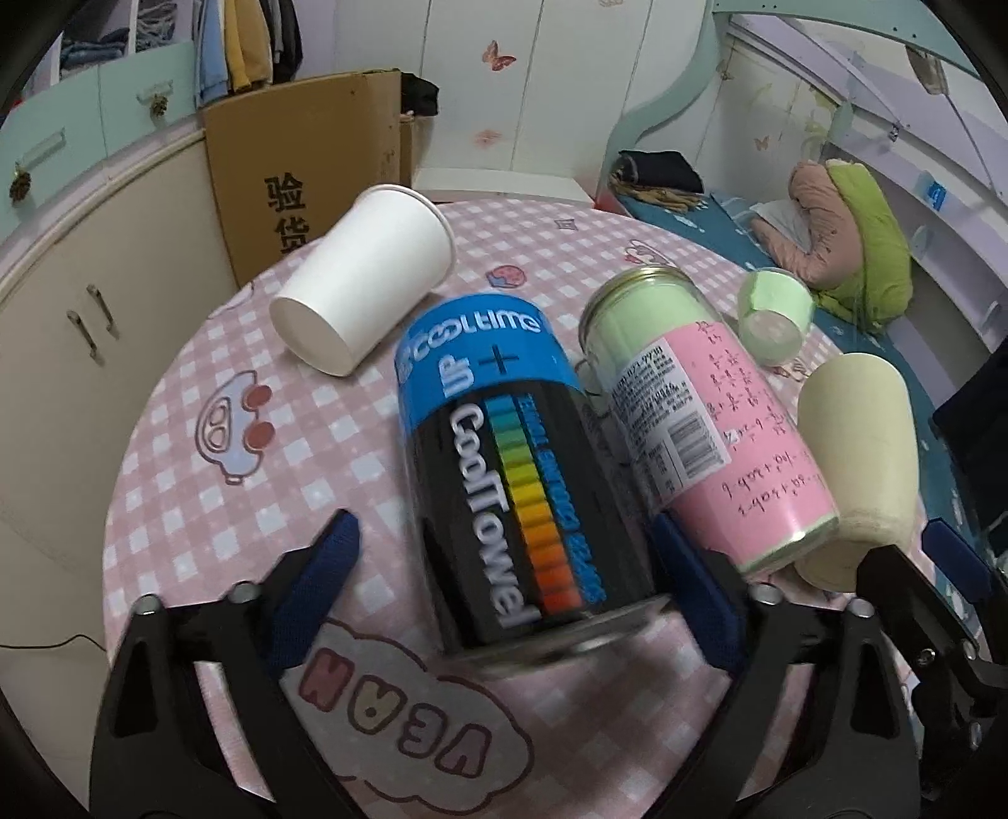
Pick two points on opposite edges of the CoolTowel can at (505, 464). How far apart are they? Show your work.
Actual size: about 5.3 cm
Edges: (410, 490), (597, 439)
Size in the image = sqrt((597 - 410)^2 + (490 - 439)^2) = 194 px
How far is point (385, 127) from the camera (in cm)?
73.0
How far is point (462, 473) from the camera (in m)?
0.09
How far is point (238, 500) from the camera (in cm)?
13.4
